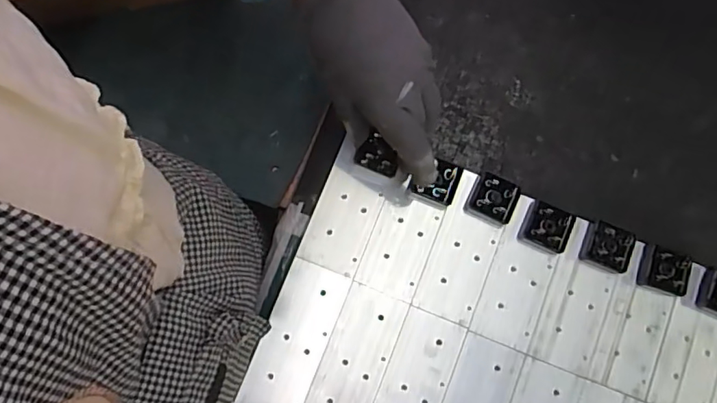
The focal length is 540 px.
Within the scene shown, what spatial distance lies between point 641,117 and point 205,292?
403 millimetres

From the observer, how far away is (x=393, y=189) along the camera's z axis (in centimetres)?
44.3

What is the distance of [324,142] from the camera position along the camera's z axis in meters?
0.474

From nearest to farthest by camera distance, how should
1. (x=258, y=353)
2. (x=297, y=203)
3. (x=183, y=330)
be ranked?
(x=183, y=330)
(x=258, y=353)
(x=297, y=203)

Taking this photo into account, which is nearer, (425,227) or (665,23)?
(425,227)

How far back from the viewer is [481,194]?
440 millimetres

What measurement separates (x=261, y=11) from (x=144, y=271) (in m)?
0.327

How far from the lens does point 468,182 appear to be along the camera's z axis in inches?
17.67

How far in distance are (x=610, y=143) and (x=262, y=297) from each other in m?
0.335

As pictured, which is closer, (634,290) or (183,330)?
(183,330)

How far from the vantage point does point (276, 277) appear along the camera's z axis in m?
0.443

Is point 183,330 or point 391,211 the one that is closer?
point 183,330

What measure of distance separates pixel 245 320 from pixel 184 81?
22.7 cm

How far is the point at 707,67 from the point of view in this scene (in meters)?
0.490

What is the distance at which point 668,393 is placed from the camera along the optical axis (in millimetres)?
432

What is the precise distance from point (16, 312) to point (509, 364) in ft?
1.165

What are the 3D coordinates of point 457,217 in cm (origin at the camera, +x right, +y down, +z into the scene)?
(8.2, 1.3, 44.3)

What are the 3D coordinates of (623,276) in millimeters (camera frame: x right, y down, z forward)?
(219, 62, 445)

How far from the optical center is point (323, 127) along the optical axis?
47.4 cm

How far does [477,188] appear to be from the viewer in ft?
1.447

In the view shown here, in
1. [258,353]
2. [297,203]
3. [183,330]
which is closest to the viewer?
[183,330]

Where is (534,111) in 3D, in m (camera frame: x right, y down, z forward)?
(0.158, -0.081, 0.482)

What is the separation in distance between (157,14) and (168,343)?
11.88 inches
